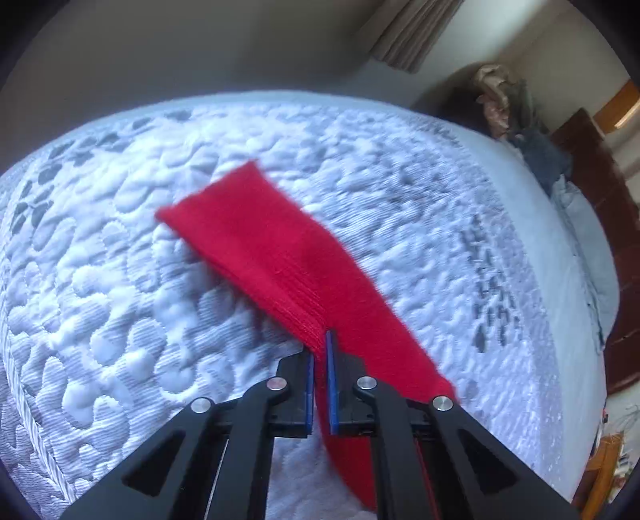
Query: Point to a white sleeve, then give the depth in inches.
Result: I don't see the white sleeve anywhere in the frame.
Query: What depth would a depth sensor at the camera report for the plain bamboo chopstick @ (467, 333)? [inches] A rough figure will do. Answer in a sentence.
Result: I don't see the plain bamboo chopstick anywhere in the frame.
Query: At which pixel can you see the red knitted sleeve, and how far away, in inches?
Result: (264, 245), 5 in
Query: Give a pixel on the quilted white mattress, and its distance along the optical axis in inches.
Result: (119, 303), 4 in
